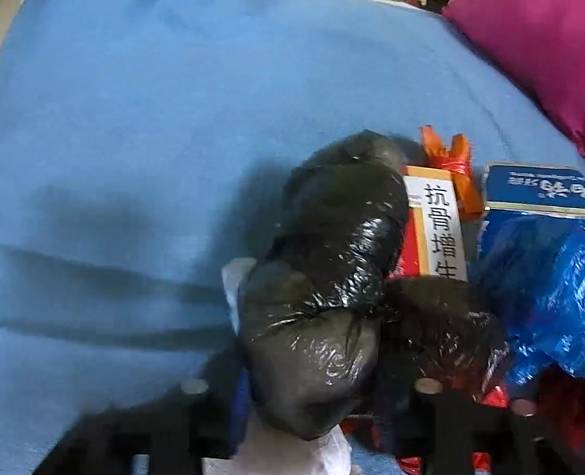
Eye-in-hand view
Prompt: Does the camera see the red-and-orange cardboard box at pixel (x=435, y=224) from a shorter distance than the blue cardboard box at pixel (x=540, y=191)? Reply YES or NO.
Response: YES.

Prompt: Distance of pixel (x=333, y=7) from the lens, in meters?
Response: About 0.364 m.

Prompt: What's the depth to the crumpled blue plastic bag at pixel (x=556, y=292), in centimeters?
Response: About 8.7 cm.

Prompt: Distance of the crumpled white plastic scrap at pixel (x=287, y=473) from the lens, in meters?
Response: About 0.091 m.

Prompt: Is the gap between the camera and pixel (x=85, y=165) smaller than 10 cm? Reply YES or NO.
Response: NO.

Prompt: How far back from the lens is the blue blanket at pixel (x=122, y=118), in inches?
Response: About 7.6 in.

